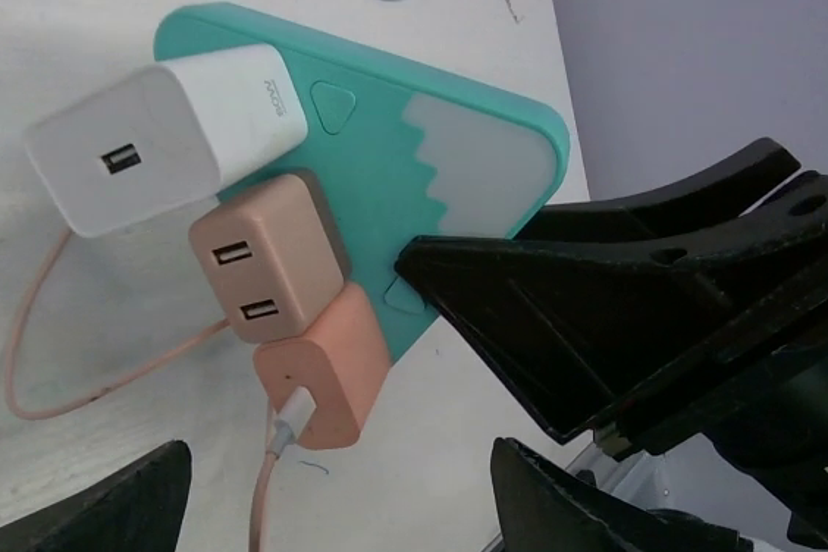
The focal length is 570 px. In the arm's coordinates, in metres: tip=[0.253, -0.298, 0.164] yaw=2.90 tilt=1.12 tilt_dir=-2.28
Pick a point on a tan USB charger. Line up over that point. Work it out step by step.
Tan USB charger: at (269, 276)
Going straight down, the gripper lands at: (286, 444)
Error right in the picture ~ -0.012 m
Error up in the picture ~ 0.046 m
Picture right, in the arm's axes = (cos(yaw), sin(yaw)) = (cos(2.90), sin(2.90)) = (-0.971, 0.239)
Picture up, in the arm's axes = (-sin(yaw), cos(yaw)) = (-0.239, -0.971)
Move = error right * picture right + error up * picture up = -0.012 * (-0.971, 0.239) + 0.046 * (-0.239, -0.971) = (0.001, -0.048) m
Target = tip + move = (0.253, -0.298) + (0.001, -0.048) = (0.254, -0.346) m
Length of the move = sqrt(0.001**2 + (-0.048)**2) = 0.048 m
Lined up before moving (within 0.02 m)? 0.048 >= 0.02, so no
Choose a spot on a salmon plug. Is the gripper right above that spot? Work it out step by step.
Salmon plug: at (328, 382)
Going straight down, the gripper lands at: (286, 444)
Error right in the picture ~ 0.011 m
Error up in the picture ~ 0.018 m
Picture right, in the arm's axes = (cos(yaw), sin(yaw)) = (cos(2.90), sin(2.90)) = (-0.971, 0.239)
Picture up, in the arm's axes = (-sin(yaw), cos(yaw)) = (-0.239, -0.971)
Move = error right * picture right + error up * picture up = 0.011 * (-0.971, 0.239) + 0.018 * (-0.239, -0.971) = (-0.015, -0.015) m
Target = tip + move = (0.253, -0.298) + (-0.015, -0.015) = (0.238, -0.313) m
Length of the move = sqrt((-0.015)**2 + (-0.015)**2) = 0.021 m
Lined up (within 0.02 m)? 0.021 >= 0.02, so no
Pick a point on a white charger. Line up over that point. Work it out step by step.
White charger: at (166, 137)
Going straight down, the gripper lands at: (286, 444)
Error right in the picture ~ -0.045 m
Error up in the picture ~ 0.073 m
Picture right, in the arm's axes = (cos(yaw), sin(yaw)) = (cos(2.90), sin(2.90)) = (-0.971, 0.239)
Picture up, in the arm's axes = (-sin(yaw), cos(yaw)) = (-0.239, -0.971)
Move = error right * picture right + error up * picture up = -0.045 * (-0.971, 0.239) + 0.073 * (-0.239, -0.971) = (0.026, -0.082) m
Target = tip + move = (0.253, -0.298) + (0.026, -0.082) = (0.279, -0.380) m
Length of the move = sqrt(0.026**2 + (-0.082)**2) = 0.086 m
Lined up before moving (within 0.02 m)? 0.086 >= 0.02, so no
